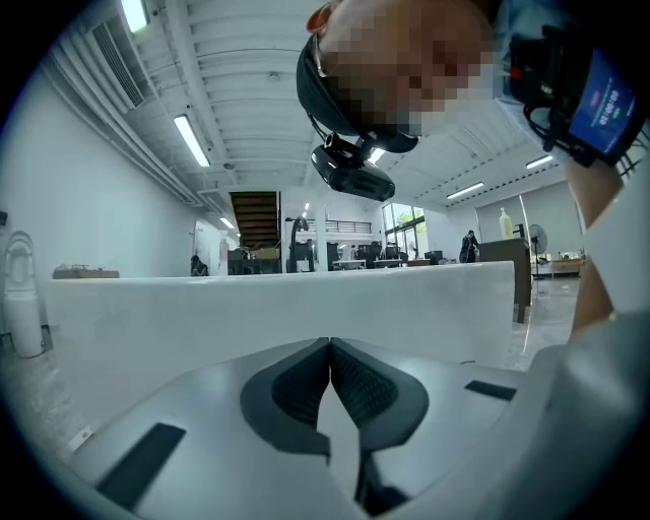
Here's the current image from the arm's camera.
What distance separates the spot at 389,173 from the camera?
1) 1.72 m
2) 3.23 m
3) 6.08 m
2

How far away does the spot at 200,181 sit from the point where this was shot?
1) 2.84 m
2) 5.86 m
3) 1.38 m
1

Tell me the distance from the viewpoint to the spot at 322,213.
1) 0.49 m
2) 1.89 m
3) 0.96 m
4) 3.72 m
4

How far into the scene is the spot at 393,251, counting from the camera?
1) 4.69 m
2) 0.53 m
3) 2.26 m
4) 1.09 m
1

